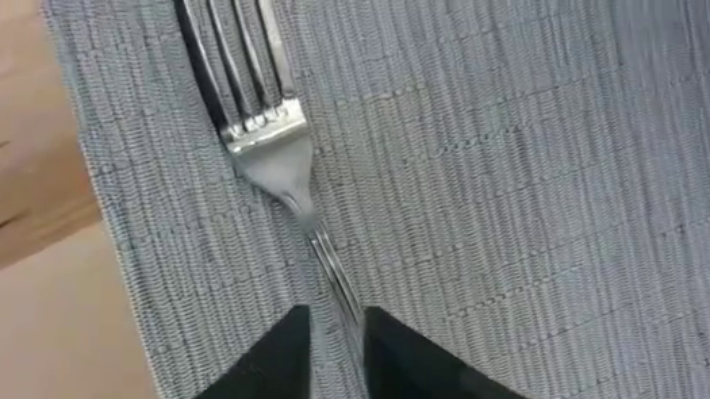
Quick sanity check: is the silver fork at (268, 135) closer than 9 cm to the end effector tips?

yes

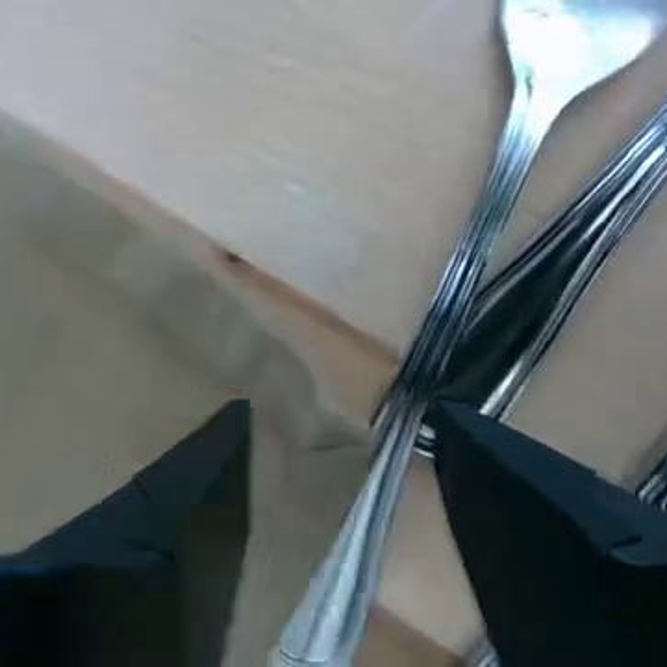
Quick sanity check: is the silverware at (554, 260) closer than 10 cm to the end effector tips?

yes

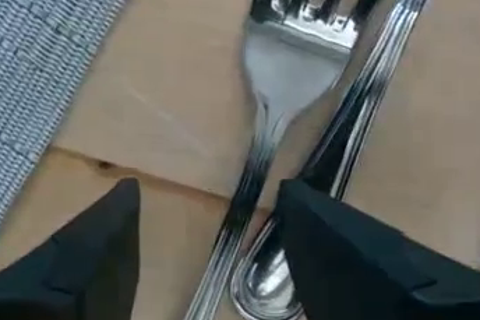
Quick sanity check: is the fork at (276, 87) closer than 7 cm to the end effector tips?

yes

